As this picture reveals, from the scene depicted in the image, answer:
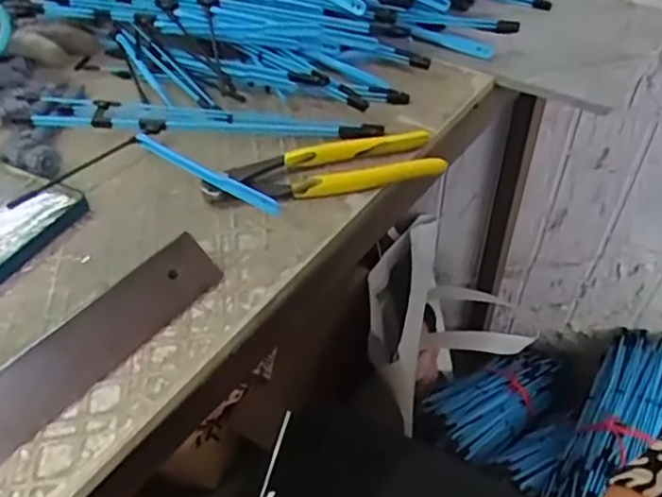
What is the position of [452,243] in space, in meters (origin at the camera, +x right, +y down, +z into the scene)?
(0.194, -0.008, 0.949)

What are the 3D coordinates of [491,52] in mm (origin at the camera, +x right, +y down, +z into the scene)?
(140, -171, 521)

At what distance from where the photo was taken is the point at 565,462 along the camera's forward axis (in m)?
0.724

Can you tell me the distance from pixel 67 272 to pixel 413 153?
0.250m

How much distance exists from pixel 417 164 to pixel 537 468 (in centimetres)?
50.1

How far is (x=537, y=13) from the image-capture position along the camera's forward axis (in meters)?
0.577

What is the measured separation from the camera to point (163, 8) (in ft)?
1.685

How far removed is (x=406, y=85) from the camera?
1.686 ft

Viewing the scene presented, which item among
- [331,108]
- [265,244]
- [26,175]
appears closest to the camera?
[265,244]

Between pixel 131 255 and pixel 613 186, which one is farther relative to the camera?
pixel 613 186

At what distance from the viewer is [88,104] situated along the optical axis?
18.63 inches

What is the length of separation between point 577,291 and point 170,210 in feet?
2.105

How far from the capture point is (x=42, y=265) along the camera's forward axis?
375mm

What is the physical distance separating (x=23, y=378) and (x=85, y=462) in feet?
0.174

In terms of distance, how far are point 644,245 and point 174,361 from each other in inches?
24.55

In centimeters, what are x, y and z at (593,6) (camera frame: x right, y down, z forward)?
(25.5, -23.6, 58.1)

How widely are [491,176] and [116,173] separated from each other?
568 mm

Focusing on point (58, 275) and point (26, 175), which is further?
point (26, 175)

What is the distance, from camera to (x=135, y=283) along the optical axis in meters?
0.333

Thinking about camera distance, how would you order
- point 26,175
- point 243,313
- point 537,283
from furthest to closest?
point 537,283
point 26,175
point 243,313

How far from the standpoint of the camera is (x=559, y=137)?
27.92 inches

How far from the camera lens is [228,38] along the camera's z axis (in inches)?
20.50
